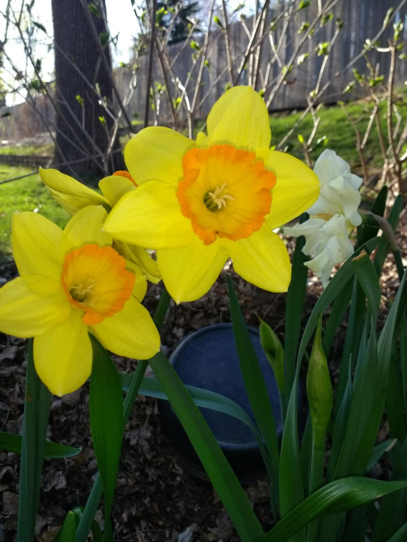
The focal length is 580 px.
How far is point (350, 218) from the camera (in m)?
0.36
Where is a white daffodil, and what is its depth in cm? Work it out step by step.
Pixel: (331, 216)
Opposite edges: (324, 287), (340, 158)
Apparent span = √((340 - 324)² + (287 - 158)²) = 130 px
True span ≈ 8.3 cm
Depth = focal length · true span / apparent span = 580 · 8.3 / 130 = 37.0 cm
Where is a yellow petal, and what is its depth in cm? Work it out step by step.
Pixel: (150, 218)
Opposite edges: (109, 213), (189, 223)
Apparent span = √((189 - 109)² + (223 - 213)²) = 81 px
True span ≈ 3.6 cm
Depth = focal length · true span / apparent span = 580 · 3.6 / 81 = 25.8 cm
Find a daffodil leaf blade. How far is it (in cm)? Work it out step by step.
Pixel: (208, 451)
Opposite edges: (156, 355), (255, 538)
Apparent span = √((255 - 156)² + (538 - 355)²) = 208 px
True span ≈ 11.4 cm
Depth = focal length · true span / apparent span = 580 · 11.4 / 208 = 31.8 cm
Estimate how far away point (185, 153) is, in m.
0.27
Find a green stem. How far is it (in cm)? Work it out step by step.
Pixel: (126, 415)
Opposite edges: (79, 541), (168, 293)
Apparent span = √((168 - 79)² + (541 - 293)²) = 263 px
True span ≈ 13.7 cm
Depth = focal length · true span / apparent span = 580 · 13.7 / 263 = 30.2 cm
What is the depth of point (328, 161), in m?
0.38
